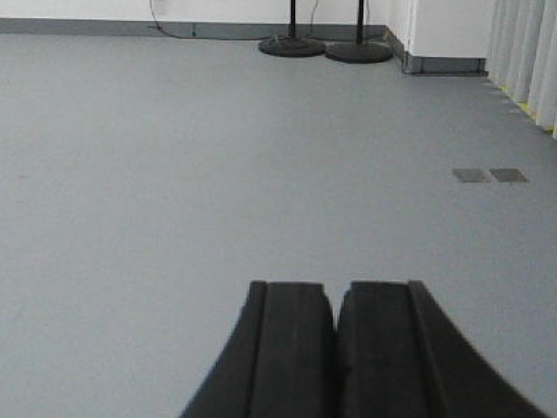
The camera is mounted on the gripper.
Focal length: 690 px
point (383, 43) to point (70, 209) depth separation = 1.9 metres
